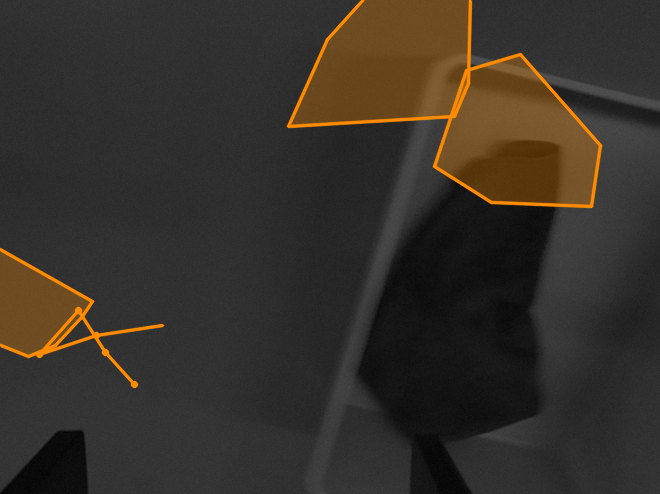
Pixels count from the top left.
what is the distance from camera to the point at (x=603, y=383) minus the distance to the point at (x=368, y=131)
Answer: 7.5 cm
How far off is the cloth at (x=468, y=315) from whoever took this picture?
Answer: 42.5 cm
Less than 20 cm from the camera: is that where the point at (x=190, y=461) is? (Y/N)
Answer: N
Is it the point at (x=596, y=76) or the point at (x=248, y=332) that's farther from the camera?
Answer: the point at (x=248, y=332)
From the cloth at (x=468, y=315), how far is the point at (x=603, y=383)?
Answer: 14.7 cm
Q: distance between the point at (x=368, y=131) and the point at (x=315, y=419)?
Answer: 26.9 cm
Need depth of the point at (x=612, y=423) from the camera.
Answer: 46.2 cm
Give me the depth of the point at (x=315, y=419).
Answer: 50.8 cm
